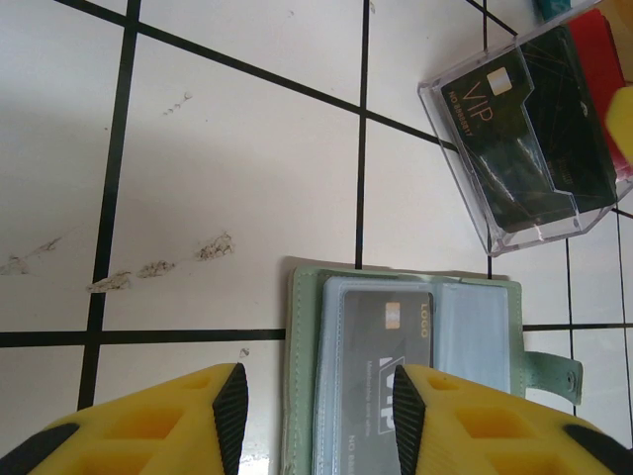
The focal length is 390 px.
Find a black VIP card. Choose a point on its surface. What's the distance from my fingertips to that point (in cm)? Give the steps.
Where the fingertips would meet: at (320, 382), depth ≈ 9.4 cm
Black VIP card: at (506, 136), depth ≈ 19.6 cm
Ahead = object depth − fingertip depth = 19.6 − 9.4 = 10.2 cm
Right of the fingertips ≈ 9.6 cm
Down from the fingertips ≈ -8.7 cm
Straight-line distance = √(ahead² + right² + down²) = √(10.2² + 9.6² + (-8.7)²) = 16.5 cm
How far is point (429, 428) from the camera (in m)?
0.07
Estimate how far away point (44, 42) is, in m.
0.11
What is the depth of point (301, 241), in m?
0.16
